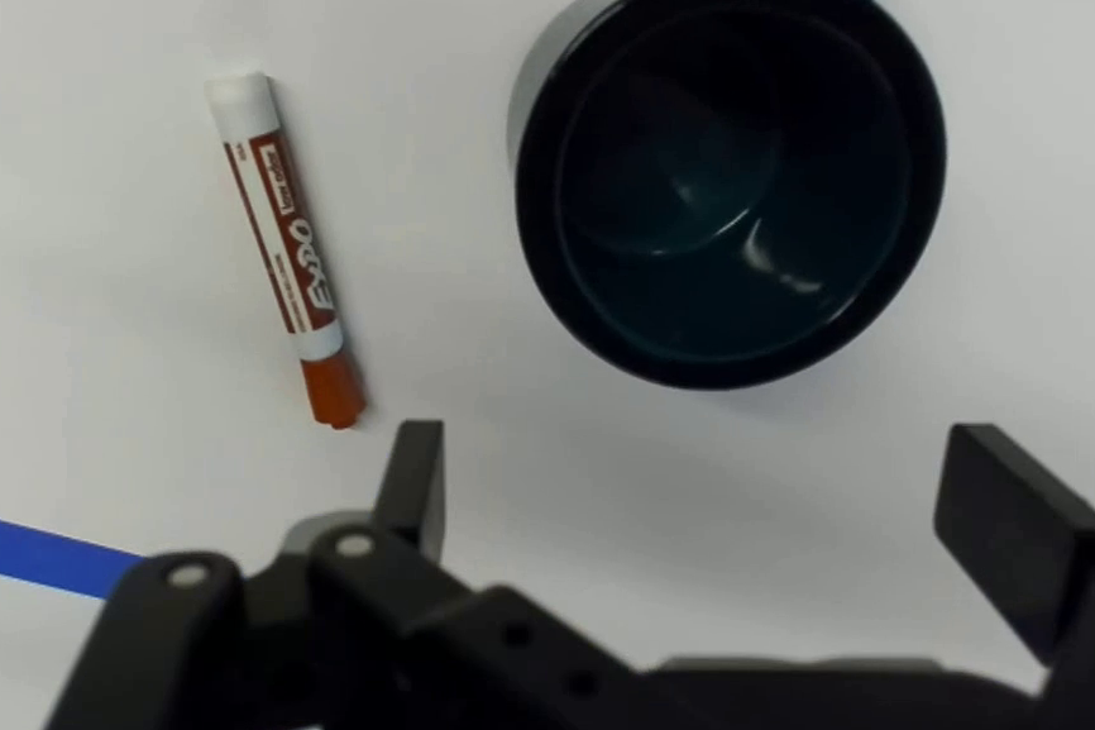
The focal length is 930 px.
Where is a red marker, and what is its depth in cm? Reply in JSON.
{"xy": [239, 95], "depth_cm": 28.2}
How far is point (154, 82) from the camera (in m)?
0.282
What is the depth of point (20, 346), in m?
0.312
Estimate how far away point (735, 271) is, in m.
0.277
